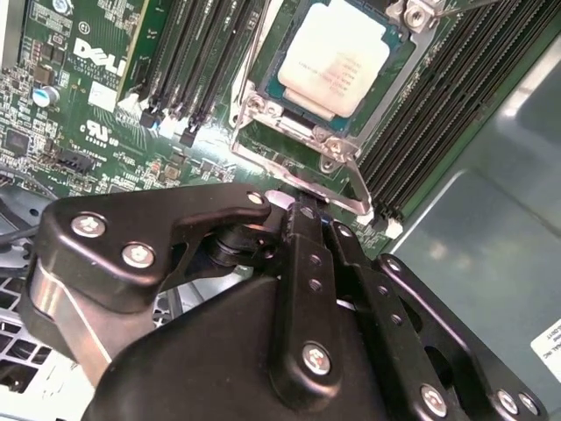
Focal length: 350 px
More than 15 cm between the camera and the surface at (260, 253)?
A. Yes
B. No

B. No

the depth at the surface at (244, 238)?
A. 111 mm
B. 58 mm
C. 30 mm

A. 111 mm

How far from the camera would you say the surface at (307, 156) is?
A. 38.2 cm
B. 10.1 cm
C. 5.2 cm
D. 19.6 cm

D. 19.6 cm

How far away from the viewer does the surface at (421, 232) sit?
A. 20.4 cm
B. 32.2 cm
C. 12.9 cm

A. 20.4 cm

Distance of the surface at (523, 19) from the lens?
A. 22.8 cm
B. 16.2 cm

B. 16.2 cm

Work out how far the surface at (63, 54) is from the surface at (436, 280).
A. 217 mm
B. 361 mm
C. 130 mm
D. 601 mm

A. 217 mm

